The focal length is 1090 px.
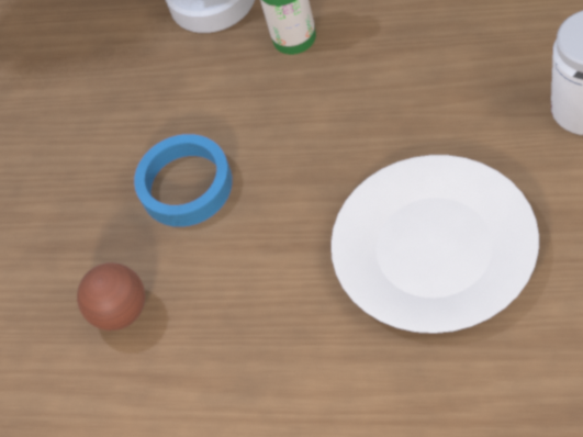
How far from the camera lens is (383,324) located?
3.295 feet

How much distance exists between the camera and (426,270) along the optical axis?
1021mm

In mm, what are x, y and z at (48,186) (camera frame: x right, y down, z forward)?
(-260, -35, 1155)

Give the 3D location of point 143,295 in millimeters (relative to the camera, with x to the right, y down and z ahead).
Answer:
(-140, 73, 1025)

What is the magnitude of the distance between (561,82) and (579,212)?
12.1 cm

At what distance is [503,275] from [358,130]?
8.86 inches

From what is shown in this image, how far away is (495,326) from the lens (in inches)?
38.76

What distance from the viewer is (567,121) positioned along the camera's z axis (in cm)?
106.0

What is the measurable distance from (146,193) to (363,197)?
21.9cm

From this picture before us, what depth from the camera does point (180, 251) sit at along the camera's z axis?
1.083m

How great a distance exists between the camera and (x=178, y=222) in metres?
1.091

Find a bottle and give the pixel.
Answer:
(286,4)

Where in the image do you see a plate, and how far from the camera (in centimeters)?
(435, 244), 103.4 centimeters

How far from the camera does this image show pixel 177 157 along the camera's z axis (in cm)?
114.3

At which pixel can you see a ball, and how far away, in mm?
(111, 297), 1000 mm

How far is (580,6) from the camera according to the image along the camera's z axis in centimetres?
115.4
